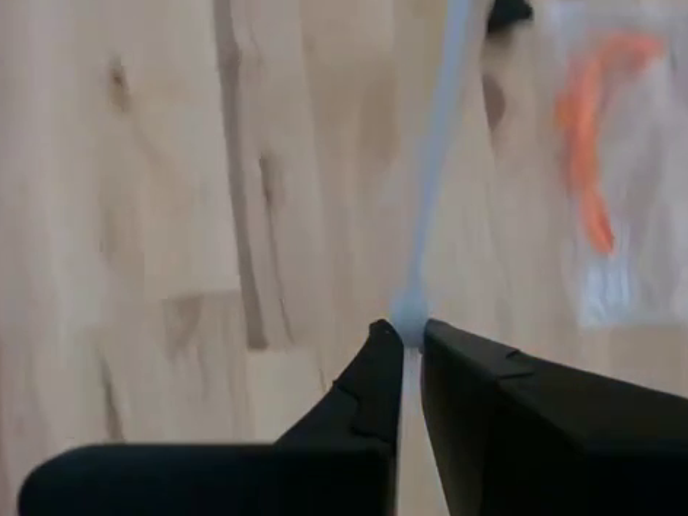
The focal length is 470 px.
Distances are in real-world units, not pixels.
[request] How far is the spot at (432, 94) away from the spot at (226, 305)?
[reply] 147 mm
[request] How far is the spot at (560, 405) away from the spot at (3, 92)?
[reply] 286 mm
[request] How far is the spot at (191, 168) away from the spot at (9, 216)?
[reply] 92 mm
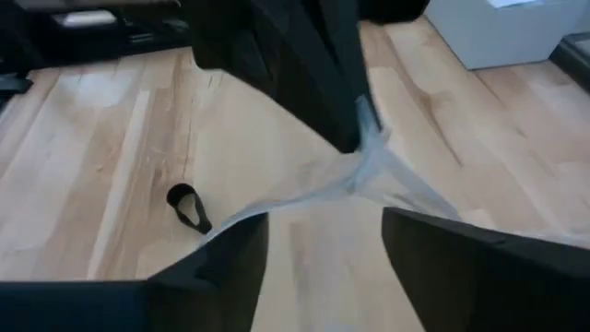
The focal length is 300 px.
[request] How far is the spot at (421, 96) away from the spot at (134, 274)?
[reply] 354 mm
[request] How far is the spot at (258, 138) away from the spot at (572, 157)?
[reply] 316 mm
[request] How far is the spot at (175, 213) away from the spot at (76, 73)?
[reply] 328 mm
